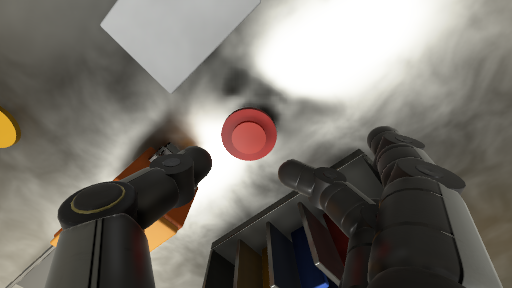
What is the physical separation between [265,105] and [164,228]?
0.15 m

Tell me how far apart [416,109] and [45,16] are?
0.36 m

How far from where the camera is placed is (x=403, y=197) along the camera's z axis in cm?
6.8

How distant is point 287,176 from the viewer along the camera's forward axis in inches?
5.55

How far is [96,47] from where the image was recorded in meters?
0.19

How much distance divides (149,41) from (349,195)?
8.00 inches

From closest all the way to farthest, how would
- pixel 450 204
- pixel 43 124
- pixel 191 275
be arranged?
pixel 450 204 → pixel 43 124 → pixel 191 275

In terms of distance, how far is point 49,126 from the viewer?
21.8cm

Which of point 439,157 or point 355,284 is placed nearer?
point 355,284

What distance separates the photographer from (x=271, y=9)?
17.5 cm

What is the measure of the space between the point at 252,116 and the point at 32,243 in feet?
1.24

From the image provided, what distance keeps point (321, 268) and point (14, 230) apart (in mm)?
411

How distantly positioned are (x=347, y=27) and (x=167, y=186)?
7.75 inches

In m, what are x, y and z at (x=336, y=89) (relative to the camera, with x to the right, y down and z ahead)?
(0.082, -0.055, 0.203)

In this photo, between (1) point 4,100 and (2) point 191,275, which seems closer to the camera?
(1) point 4,100

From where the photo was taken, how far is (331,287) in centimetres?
23.4

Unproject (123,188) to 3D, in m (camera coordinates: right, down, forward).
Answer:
(-0.064, 0.021, 0.096)

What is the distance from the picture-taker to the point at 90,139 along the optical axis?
8.84 inches

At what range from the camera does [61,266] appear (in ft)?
0.21

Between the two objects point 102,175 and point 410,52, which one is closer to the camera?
point 410,52

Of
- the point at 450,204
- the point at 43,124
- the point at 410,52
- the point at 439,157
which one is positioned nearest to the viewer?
the point at 450,204

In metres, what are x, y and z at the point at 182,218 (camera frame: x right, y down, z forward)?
(-0.068, 0.069, 0.186)

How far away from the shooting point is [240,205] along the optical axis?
0.870 feet
